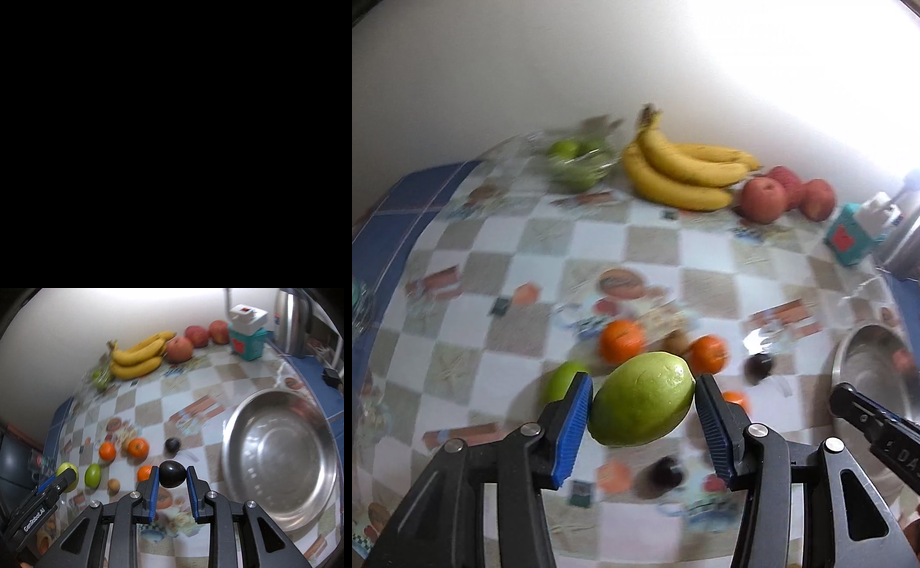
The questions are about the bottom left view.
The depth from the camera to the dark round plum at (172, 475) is 4.5 in.
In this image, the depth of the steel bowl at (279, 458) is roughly 6.3 in.
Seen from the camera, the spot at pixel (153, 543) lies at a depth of 6.7 in.
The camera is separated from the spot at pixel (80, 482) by 10.9 in.
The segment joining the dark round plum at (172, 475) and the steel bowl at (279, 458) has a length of 7.1 in.
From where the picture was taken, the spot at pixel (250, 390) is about 8.6 in away.
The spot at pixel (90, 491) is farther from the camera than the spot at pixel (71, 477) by 5.0 in.
